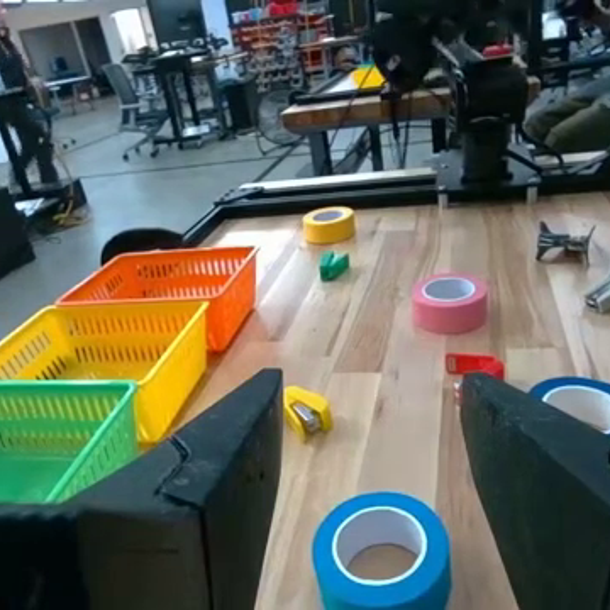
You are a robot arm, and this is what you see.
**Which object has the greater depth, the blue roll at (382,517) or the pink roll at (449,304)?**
Out of the blue roll at (382,517) and the pink roll at (449,304), the one further from the camera is the pink roll.

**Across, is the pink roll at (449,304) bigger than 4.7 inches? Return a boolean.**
false

